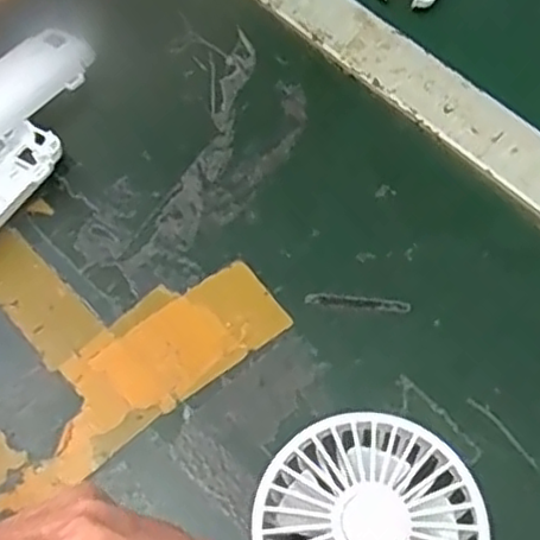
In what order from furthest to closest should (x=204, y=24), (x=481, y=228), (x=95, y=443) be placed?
(x=204, y=24) > (x=481, y=228) > (x=95, y=443)

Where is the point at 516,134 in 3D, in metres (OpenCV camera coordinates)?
(0.135, -0.074, 0.415)

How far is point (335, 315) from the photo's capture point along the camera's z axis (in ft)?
1.25

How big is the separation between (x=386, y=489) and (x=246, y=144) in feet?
0.67

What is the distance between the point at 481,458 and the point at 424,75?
0.21 meters

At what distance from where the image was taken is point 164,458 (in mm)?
353

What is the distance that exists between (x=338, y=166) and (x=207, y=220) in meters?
0.08

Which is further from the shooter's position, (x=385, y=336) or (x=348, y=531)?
(x=385, y=336)

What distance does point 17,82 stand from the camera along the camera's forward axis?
421 millimetres

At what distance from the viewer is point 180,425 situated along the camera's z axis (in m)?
0.36

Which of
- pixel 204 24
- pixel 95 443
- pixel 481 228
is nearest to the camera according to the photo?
pixel 95 443

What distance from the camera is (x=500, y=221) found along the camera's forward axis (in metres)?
0.40

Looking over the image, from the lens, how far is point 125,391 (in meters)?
0.37

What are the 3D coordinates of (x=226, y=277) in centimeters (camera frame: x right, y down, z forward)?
(-2.2, 0.3, 39.1)

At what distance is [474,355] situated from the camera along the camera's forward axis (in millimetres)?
370

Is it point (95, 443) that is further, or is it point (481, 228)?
point (481, 228)

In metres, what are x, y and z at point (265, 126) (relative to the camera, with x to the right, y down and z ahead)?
(-0.002, -0.080, 0.429)

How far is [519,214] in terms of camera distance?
1.304 feet

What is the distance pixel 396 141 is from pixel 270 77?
3.29 inches

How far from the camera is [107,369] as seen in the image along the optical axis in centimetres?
37.2

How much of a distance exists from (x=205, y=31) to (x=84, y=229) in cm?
14.3

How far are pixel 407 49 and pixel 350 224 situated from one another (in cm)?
11.8

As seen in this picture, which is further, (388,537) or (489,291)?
(489,291)
